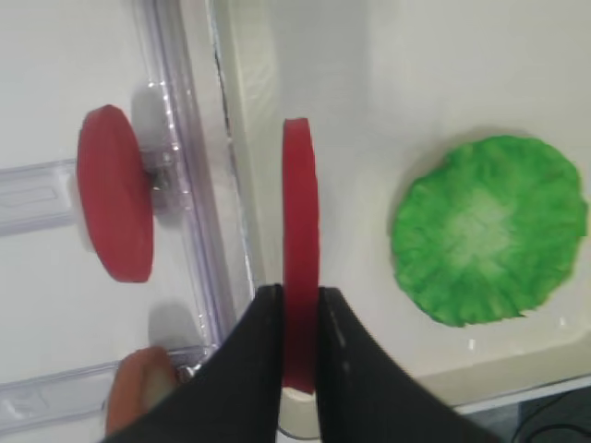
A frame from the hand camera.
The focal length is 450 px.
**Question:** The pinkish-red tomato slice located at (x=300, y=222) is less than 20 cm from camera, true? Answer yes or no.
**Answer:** yes

